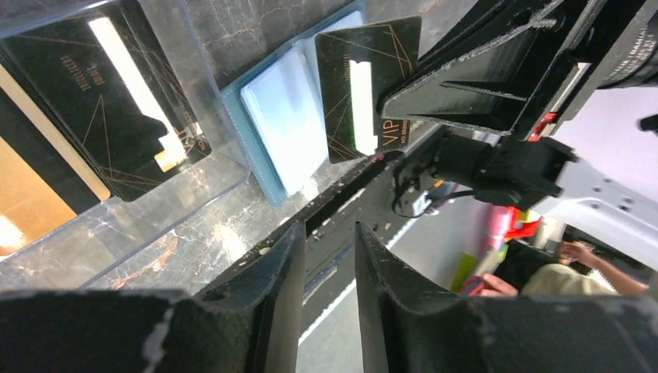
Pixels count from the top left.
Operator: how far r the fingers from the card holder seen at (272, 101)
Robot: 12 cm
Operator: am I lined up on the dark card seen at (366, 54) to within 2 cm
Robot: no
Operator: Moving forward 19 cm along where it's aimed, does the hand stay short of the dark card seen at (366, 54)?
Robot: no
